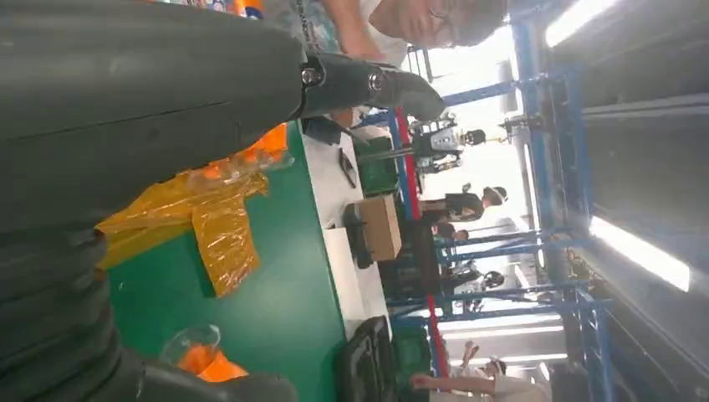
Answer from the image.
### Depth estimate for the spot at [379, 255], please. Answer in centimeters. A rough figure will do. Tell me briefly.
111 cm from the camera.

